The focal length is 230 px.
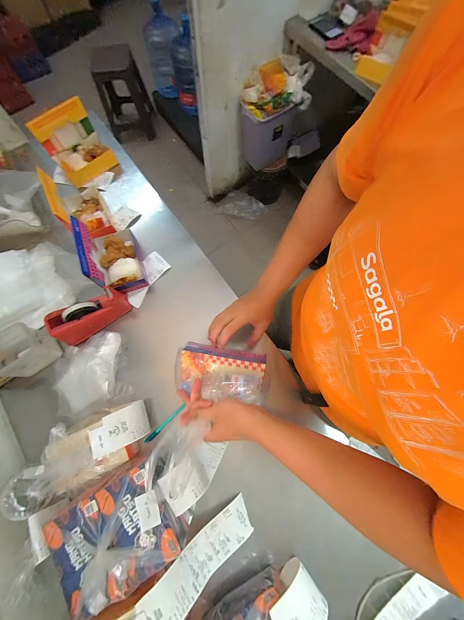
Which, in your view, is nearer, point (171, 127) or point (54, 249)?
point (54, 249)

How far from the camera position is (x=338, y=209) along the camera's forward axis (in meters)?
0.43

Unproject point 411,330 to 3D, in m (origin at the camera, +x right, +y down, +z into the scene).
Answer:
(0.153, 0.019, 0.202)

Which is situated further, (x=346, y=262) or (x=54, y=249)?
(x=54, y=249)

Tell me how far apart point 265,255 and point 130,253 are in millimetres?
1252

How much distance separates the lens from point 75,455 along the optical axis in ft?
1.62

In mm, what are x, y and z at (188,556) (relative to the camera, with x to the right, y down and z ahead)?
(-91, 510, 456)

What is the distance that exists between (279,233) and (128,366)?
151.2 centimetres

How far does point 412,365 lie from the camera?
20.0cm

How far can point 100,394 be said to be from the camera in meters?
0.58

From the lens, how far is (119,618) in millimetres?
386

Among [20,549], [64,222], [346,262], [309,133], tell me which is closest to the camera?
[346,262]

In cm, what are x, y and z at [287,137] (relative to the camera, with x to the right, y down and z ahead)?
(31.4, -98.6, 138.4)

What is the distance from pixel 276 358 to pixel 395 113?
0.61 metres

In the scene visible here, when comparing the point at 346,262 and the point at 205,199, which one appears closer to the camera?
the point at 346,262

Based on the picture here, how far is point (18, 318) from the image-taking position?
0.63 m

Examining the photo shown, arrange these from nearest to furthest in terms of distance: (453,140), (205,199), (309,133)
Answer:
(453,140) < (309,133) < (205,199)

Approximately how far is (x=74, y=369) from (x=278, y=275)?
56.9cm

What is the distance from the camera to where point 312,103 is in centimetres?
127.0

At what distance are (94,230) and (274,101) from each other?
42.63 inches

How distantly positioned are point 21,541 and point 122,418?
28.7 cm

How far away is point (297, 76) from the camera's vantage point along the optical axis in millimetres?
1181

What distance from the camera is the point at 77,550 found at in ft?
1.36
